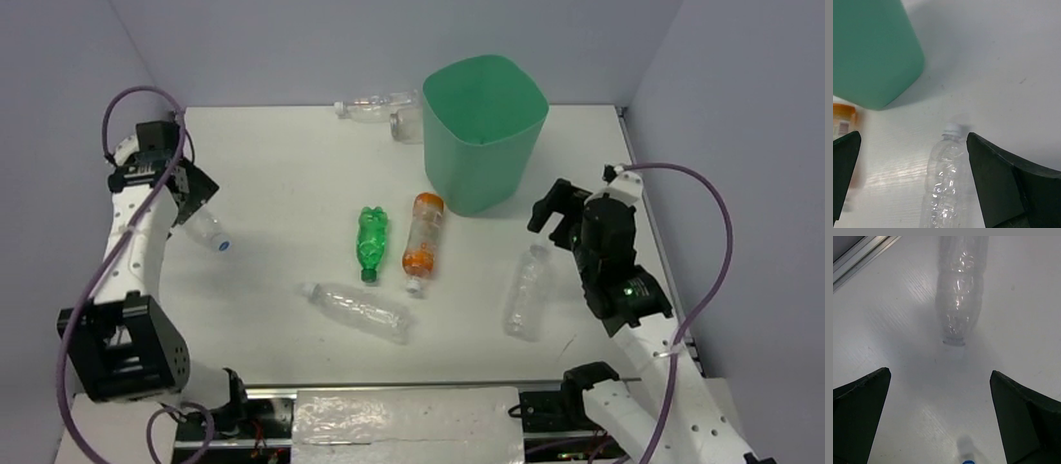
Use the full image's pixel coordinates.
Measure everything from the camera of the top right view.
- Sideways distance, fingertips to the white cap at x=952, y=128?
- 60mm right to line up with the white cap at x=952, y=128.
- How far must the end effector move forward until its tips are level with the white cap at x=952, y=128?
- The white cap at x=952, y=128 is 98mm ahead.
